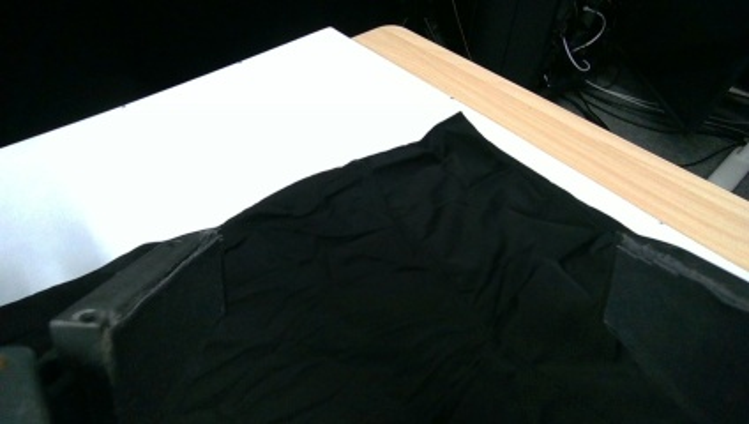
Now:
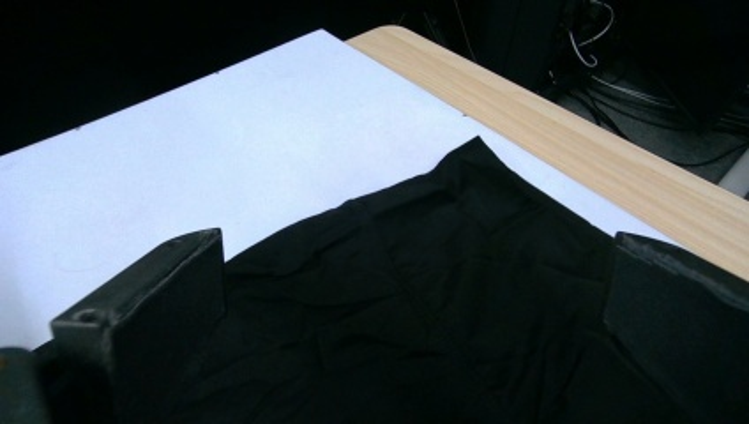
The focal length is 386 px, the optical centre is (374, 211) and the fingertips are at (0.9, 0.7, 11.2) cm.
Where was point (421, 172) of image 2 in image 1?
[413, 141]
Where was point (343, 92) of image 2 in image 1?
[348, 79]
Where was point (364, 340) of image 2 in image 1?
[365, 258]
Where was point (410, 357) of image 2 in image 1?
[400, 271]
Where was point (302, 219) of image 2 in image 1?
[316, 174]
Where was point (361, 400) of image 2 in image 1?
[361, 299]
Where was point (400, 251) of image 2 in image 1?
[393, 198]
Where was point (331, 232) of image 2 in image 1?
[339, 181]
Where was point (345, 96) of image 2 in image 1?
[350, 82]
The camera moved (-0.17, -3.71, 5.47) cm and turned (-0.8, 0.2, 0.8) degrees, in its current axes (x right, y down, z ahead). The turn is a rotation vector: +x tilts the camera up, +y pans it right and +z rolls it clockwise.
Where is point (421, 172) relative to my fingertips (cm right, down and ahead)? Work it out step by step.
Match in image 1: (413, 141)
Lens distortion: small
With the camera's turn undone = (413, 141) rotated by (0.8, -0.2, -0.8) degrees = (411, 135)
Disparity in y = 135 - 172 = -37 px
Pixels from centre = 135 - 211 = -76 px
Depth = (focal length × move down - pixels from centre × move ahead) / disparity = (386 × (-3.71) - (-76) × 5.47) / (-37) = (-1432.06 - (-415.72)) / (-37) = -1016.34 / (-37) = 27.5 cm
Right of the camera = (x - centre x) × depth / focal length = (421 - 374) × 27.5 / 386 = 3.3 cm
Down from the camera = (y - centre y) × depth / focal length = (172 - 211) × 27.5 / 386 = -2.8 cm
From the fingertips = (right, down, depth) - fingertips = (3.3, -2.8, 27.5) - (0.9, 0.7, 11.2) = (2.4, -3.5, 16.3) cm
Between the fingers? no
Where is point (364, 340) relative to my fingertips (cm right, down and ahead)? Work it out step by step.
Match in image 1: (365, 258)
Lens distortion: small
With the camera's turn undone = (365, 258) rotated by (0.8, -0.2, -0.8) degrees = (364, 253)
Disparity in y = 253 - 340 = -87 px
Pixels from centre = 253 - 211 = 42 px
Depth = (focal length × move down - pixels from centre × move ahead) / disparity = (386 × (-3.71) - 42 × 5.47) / (-87) = (-1432.06 - 229.74) / (-87) = -1661.8 / (-87) = 19.1 cm
Right of the camera = (x - centre x) × depth / focal length = (364 - 374) × 19.1 / 386 = -0.5 cm
Down from the camera = (y - centre y) × depth / focal length = (340 - 211) × 19.1 / 386 = 6.4 cm
From the fingertips = (right, down, depth) - fingertips = (-0.5, 6.4, 19.1) - (0.9, 0.7, 11.2) = (-1.4, 5.7, 7.9) cm
Between the fingers? no
